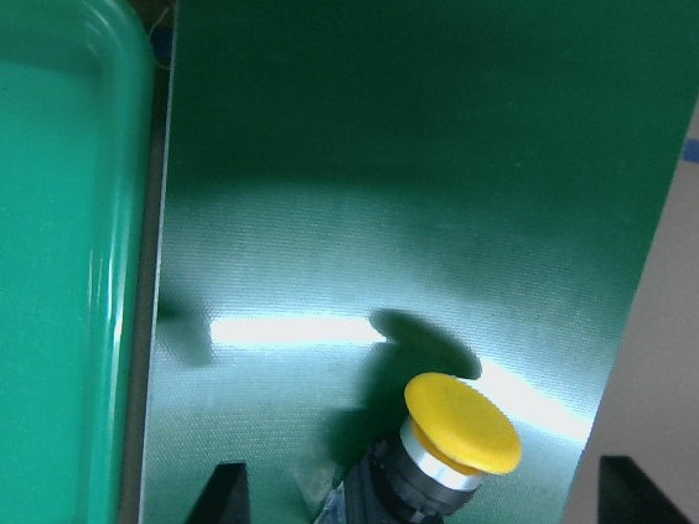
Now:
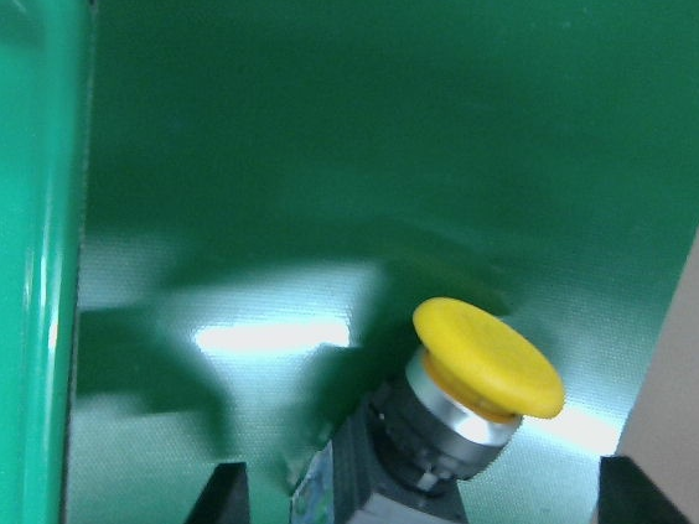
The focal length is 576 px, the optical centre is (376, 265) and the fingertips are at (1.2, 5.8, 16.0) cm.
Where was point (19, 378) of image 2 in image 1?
[85, 359]
